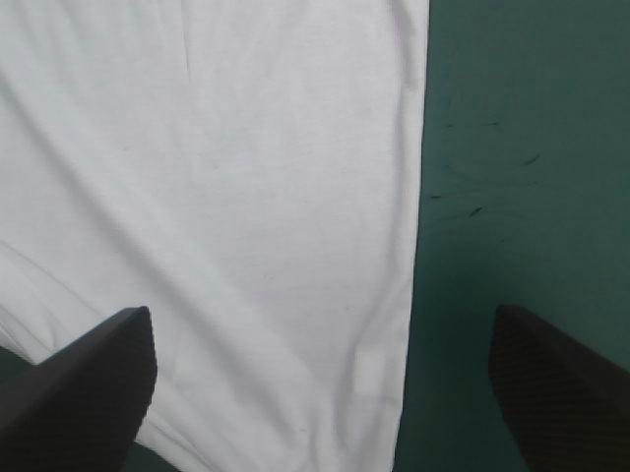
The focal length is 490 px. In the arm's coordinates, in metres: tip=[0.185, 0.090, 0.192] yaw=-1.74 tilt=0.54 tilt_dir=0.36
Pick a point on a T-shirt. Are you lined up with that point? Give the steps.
T-shirt: at (211, 156)
Spot straight below the gripper: (384, 305)
Error right in the image ≈ -0.093 m
Error up in the image ≈ 0.074 m
Image right, in the arm's axes = (cos(yaw), sin(yaw)) = (cos(-1.74), sin(-1.74)) = (-0.168, -0.986)
Image up, in the arm's axes = (-sin(yaw), cos(yaw)) = (0.986, -0.168)
Move = error right * image right + error up * image up = -0.093 * (-0.168, -0.986) + 0.074 * (0.986, -0.168) = (0.089, 0.079) m
Target = tip + move = (0.185, 0.090) + (0.089, 0.079) = (0.274, 0.169) m
Distance to move = sqrt(0.089^2 + 0.079^2) = 0.119 m
Lined up (within 0.02 m)? 0.119 >= 0.02, so no
